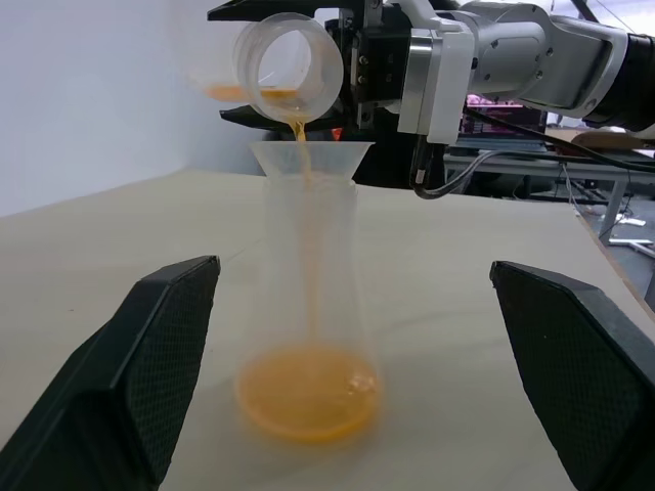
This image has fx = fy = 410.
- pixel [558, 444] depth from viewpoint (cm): 7.4
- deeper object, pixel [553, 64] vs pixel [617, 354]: pixel [553, 64]
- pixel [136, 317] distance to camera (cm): 6.6
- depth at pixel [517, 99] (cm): 26.6
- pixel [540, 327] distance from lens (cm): 8.0
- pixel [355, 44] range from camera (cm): 20.8
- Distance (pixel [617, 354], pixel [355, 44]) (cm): 19.3
